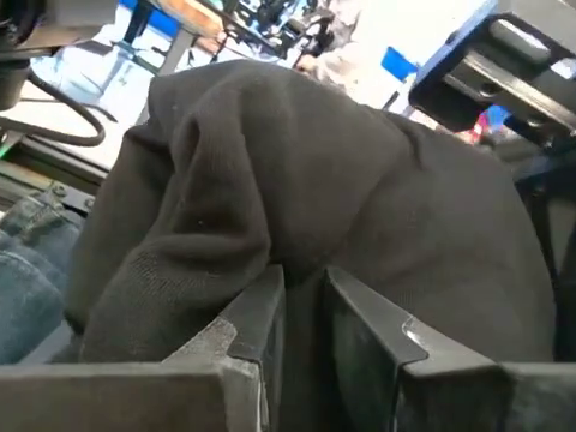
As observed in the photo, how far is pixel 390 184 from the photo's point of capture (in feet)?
0.387

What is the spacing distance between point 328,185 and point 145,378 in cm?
8.1

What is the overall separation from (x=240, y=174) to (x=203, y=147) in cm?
1.2

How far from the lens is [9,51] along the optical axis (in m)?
0.208

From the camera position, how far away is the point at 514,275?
12.6 centimetres

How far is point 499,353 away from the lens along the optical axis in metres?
0.114

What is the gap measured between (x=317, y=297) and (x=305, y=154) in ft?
0.127

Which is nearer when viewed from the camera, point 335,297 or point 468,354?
point 468,354

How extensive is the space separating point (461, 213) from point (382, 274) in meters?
0.035

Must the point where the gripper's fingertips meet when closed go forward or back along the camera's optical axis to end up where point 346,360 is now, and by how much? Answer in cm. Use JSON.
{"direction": "back", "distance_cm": 2.7}

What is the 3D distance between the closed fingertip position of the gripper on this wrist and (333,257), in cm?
1.2

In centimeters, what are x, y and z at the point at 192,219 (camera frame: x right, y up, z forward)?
(-2.5, -0.1, 9.9)

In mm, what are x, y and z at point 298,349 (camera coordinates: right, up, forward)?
(2, -33, 96)

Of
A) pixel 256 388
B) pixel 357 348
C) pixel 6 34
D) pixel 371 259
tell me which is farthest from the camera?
pixel 6 34

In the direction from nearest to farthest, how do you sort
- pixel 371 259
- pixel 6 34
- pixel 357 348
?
pixel 357 348
pixel 371 259
pixel 6 34

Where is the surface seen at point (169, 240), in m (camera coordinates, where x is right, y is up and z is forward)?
(-0.030, -0.006, 0.097)

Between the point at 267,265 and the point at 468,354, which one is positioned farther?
the point at 267,265

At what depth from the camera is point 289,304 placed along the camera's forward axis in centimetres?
10.0

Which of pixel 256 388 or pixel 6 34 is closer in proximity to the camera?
pixel 256 388

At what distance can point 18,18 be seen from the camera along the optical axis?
0.205 m

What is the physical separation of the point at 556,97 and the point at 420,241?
85 mm

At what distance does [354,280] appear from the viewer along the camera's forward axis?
0.315ft

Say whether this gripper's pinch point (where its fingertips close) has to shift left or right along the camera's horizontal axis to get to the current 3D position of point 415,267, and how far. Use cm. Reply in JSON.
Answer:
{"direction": "right", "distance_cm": 3.2}

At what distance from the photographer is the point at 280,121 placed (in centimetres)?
10.6

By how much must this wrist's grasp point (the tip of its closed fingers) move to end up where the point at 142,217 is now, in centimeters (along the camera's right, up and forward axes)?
(-5.0, 2.0, 1.0)

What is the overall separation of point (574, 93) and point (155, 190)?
153mm

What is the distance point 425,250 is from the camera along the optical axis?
0.114 m
